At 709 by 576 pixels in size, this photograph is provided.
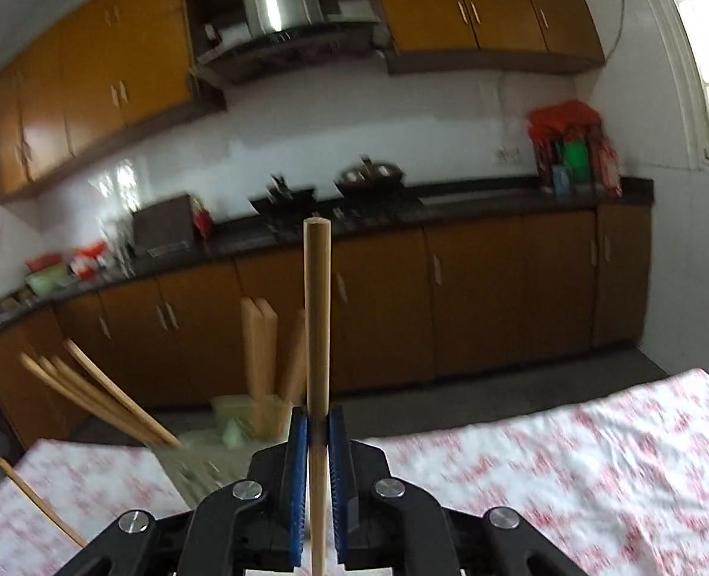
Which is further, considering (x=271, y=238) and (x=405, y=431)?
(x=271, y=238)

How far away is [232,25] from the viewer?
1647mm

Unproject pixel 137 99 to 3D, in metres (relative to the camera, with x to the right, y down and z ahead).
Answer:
(-1.035, -0.974, 1.427)

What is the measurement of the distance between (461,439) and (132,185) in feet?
7.502

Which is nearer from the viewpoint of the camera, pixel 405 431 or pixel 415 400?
pixel 405 431

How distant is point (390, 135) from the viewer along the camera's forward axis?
6.086 ft

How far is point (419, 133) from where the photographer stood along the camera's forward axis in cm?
184.7

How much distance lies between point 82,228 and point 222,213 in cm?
109.8

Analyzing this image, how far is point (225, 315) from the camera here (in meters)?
1.521

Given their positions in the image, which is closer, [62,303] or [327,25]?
[327,25]

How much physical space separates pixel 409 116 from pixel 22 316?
7.491 ft

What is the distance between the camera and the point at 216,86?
5.469 ft

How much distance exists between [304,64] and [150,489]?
6.360 ft

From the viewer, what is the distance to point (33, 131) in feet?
4.693

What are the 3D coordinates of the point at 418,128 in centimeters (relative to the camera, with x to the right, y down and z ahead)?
(35.6, -85.7, 184.0)

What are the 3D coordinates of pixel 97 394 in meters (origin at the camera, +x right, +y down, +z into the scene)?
(-0.195, 0.077, 0.224)

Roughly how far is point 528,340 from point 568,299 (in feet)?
0.874

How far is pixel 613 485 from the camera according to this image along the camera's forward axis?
0.292 m

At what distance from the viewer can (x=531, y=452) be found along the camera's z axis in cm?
38.2

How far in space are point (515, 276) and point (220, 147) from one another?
64.87 inches

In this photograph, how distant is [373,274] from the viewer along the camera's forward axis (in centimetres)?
146.6
